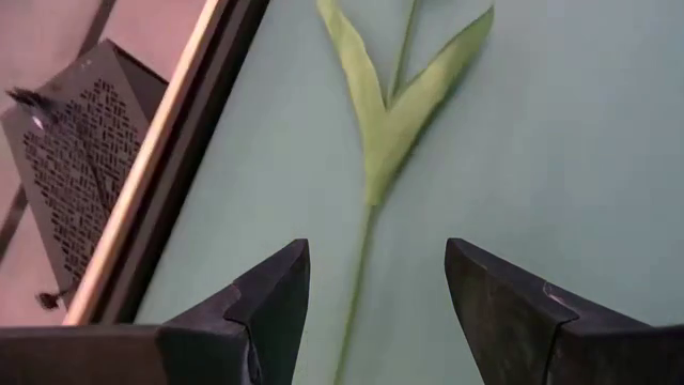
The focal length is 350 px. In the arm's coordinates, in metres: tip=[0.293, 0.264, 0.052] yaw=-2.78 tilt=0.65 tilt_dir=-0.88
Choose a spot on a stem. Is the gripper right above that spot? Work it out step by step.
Stem: pixel (369, 217)
Going straight down, the gripper lands at: (394, 266)
Offset right in the picture: about -0.011 m
Offset up in the picture: about 0.022 m
Picture right, in the arm's axes = (cos(yaw), sin(yaw)) = (cos(-2.78), sin(-2.78)) = (-0.935, -0.354)
Picture up, in the arm's axes = (-sin(yaw), cos(yaw)) = (0.354, -0.935)
Move = offset right * picture right + offset up * picture up = -0.011 * (-0.935, -0.354) + 0.022 * (0.354, -0.935) = (0.018, -0.017) m
Goal = tip + move = (0.293, 0.264) + (0.018, -0.017) = (0.311, 0.247) m
Distance to move = sqrt(0.018^2 + (-0.017)^2) = 0.025 m
Lined up (within 0.02 m)? 0.025 >= 0.02, so no
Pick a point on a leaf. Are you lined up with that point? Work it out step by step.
Leaf: pixel (392, 123)
Going straight down, the gripper lands at: (394, 266)
Offset right in the picture: about 0.003 m
Offset up in the picture: about 0.061 m
Picture right, in the arm's axes = (cos(yaw), sin(yaw)) = (cos(-2.78), sin(-2.78)) = (-0.935, -0.354)
Picture up, in the arm's axes = (-sin(yaw), cos(yaw)) = (0.354, -0.935)
Move = offset right * picture right + offset up * picture up = 0.003 * (-0.935, -0.354) + 0.061 * (0.354, -0.935) = (0.019, -0.058) m
Goal = tip + move = (0.293, 0.264) + (0.019, -0.058) = (0.312, 0.206) m
Distance to move = sqrt(0.019^2 + (-0.058)^2) = 0.061 m
Lined up (within 0.02 m)? 0.061 >= 0.02, so no
